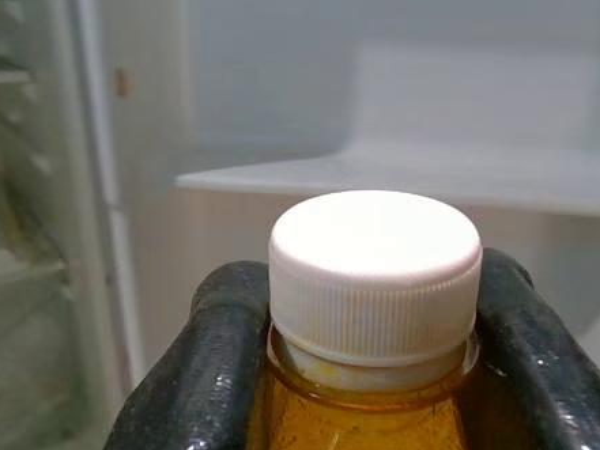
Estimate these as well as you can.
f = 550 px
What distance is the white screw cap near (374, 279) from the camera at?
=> The depth is 0.061m.
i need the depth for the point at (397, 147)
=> 0.382m or so.
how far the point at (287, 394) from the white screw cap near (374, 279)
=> Approximately 0.020m.
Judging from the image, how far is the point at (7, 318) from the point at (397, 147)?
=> roughly 0.423m
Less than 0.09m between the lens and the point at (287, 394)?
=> yes
